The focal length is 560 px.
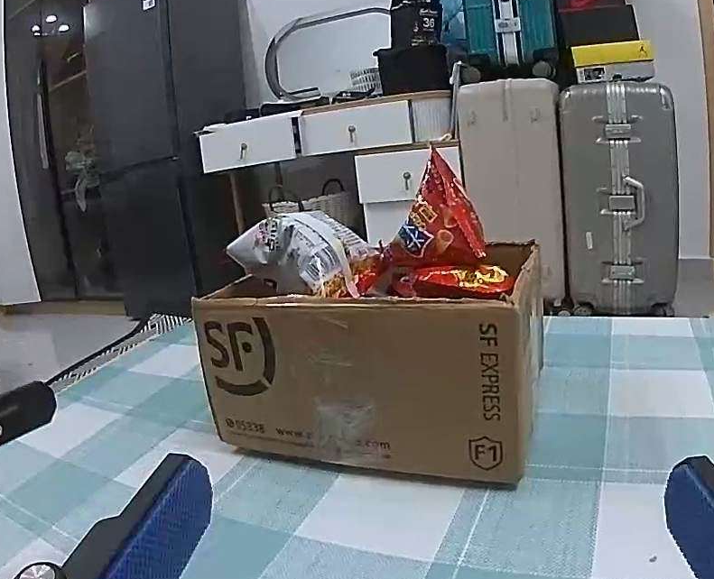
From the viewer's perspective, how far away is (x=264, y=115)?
2.223 metres

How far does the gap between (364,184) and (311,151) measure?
0.247 metres

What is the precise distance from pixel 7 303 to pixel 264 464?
3786 mm

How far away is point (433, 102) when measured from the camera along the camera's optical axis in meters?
1.916

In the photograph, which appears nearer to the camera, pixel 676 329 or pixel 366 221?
pixel 676 329

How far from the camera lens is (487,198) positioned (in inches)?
75.61

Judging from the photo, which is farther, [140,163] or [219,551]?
[140,163]

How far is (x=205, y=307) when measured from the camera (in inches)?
14.60

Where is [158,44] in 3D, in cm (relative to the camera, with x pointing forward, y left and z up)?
(225.0, 93.9, 110.9)

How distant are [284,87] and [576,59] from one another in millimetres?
1455

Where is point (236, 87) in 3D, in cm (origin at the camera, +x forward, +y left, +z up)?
(264.8, 63.7, 102.2)

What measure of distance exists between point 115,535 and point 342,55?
2.619 meters

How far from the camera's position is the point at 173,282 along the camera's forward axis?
8.502 feet

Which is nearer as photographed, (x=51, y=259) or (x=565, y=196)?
(x=565, y=196)

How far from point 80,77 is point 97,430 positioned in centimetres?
278.1

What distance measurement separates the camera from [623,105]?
1.599m

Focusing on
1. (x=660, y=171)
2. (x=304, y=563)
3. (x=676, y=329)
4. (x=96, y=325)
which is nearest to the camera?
(x=304, y=563)

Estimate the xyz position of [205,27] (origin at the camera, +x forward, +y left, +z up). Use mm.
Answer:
(2420, 773, 1265)

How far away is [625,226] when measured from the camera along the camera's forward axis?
1.699 m

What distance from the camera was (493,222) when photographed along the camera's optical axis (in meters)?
1.942

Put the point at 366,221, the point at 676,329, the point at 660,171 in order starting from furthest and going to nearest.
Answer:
the point at 366,221 > the point at 660,171 > the point at 676,329

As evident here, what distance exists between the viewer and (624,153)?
164.2 cm

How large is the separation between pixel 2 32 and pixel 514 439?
390.1cm
